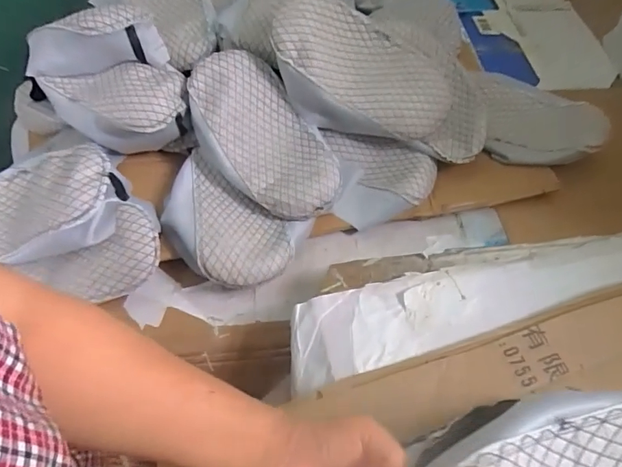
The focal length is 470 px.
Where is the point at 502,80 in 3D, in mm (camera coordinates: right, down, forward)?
(384, -306, 938)

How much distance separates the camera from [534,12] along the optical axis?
1.220 meters

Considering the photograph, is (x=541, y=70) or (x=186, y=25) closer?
(x=186, y=25)

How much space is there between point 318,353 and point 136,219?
332mm

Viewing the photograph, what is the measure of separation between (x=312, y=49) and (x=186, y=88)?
0.215 metres

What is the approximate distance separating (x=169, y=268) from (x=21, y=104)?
1.697 feet

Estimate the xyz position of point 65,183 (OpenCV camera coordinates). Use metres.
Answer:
(-0.358, -0.073, 0.681)

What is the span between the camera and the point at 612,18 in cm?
133.7

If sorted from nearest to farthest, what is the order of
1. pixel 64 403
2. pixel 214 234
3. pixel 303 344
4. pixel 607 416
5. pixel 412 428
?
pixel 64 403, pixel 607 416, pixel 412 428, pixel 303 344, pixel 214 234

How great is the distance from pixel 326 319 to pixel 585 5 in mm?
1341

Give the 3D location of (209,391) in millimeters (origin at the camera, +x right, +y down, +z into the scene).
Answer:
(-74, 115, 340)

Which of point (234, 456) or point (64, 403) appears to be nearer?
point (64, 403)

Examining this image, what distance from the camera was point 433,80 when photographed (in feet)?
2.623

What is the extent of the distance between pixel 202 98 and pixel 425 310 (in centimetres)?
48.5

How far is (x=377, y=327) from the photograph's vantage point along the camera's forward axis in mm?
604

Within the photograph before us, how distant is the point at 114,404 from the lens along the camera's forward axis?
304 millimetres

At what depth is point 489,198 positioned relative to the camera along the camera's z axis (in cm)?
82.7

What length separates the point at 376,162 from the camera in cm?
83.9

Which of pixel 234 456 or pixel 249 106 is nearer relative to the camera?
pixel 234 456

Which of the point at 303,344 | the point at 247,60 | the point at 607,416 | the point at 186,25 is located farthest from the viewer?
the point at 186,25

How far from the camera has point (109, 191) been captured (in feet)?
2.266

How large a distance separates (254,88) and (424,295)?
0.435 meters

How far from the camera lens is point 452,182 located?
0.835 m
